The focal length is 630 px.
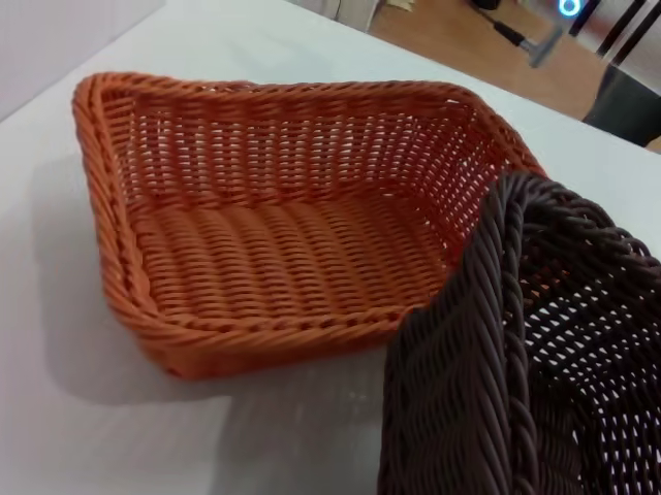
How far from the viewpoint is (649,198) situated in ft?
2.430

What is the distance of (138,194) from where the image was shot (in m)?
0.502

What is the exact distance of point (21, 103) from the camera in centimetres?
55.1

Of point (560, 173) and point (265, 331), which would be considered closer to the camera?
point (265, 331)

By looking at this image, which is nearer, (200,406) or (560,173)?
(200,406)

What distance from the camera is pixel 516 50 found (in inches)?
102.66

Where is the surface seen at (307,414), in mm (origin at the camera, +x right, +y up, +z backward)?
(-11, -113, -435)

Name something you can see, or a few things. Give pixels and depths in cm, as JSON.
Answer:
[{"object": "empty orange basket", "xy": [280, 257], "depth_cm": 50.0}]

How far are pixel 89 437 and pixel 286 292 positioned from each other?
0.166m

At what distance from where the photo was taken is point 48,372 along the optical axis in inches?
16.04

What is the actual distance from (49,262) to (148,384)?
0.407ft

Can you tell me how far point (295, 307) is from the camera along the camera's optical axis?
0.466 m

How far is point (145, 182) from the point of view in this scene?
502mm

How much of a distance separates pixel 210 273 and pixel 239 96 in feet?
0.486

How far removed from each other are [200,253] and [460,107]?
257 mm

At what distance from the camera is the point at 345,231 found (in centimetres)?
54.3

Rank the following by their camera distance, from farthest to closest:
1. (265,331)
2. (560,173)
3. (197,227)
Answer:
(560,173), (197,227), (265,331)

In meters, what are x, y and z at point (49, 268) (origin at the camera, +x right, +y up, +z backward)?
(-0.199, -0.013, -0.460)
